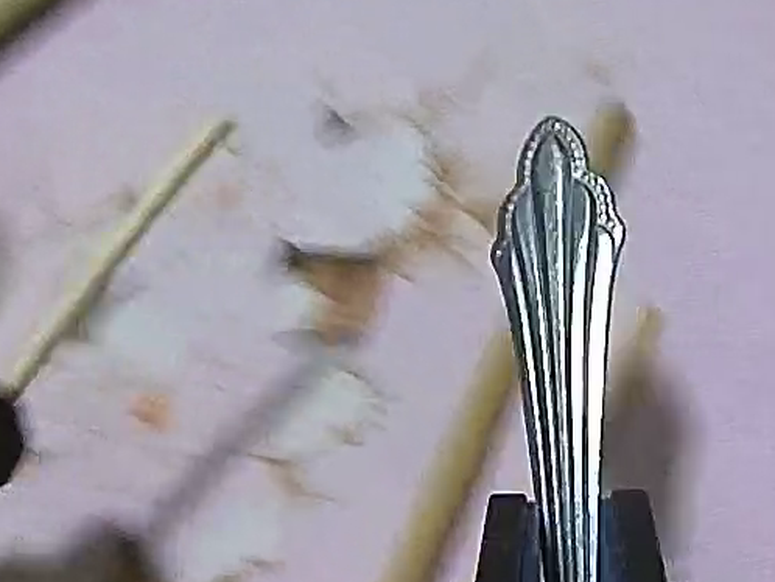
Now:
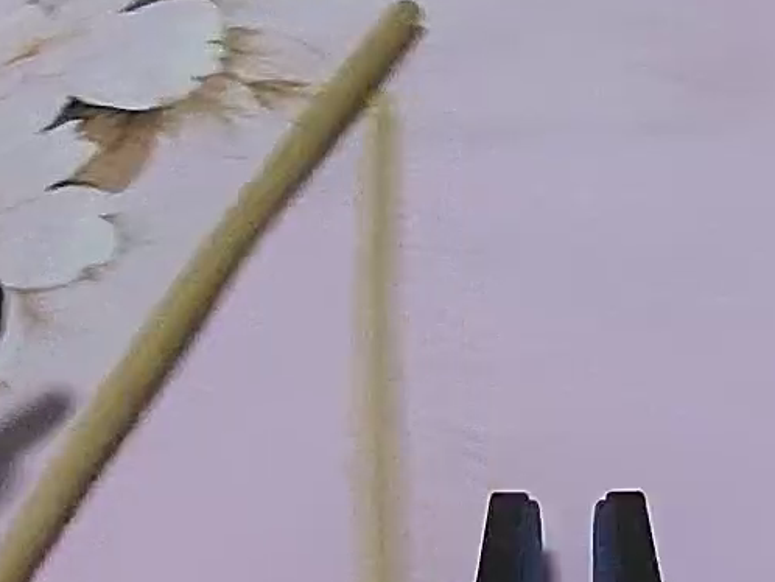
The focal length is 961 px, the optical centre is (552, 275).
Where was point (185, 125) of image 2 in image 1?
[419, 266]
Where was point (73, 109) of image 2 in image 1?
[287, 256]
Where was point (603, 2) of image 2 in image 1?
out of view
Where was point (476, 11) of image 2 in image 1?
[685, 102]
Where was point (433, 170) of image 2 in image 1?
[686, 284]
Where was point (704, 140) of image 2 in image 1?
out of view
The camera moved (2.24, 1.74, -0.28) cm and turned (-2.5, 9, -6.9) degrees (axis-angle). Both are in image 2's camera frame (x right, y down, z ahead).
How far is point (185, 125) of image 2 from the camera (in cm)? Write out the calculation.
In image 1: (419, 266)
Lens distortion: too large to triangulate
Estimated depth ≈ 22.3 cm
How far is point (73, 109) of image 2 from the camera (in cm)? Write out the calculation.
In image 1: (287, 256)
Lens distortion: too large to triangulate
Estimated depth ≈ 22.2 cm
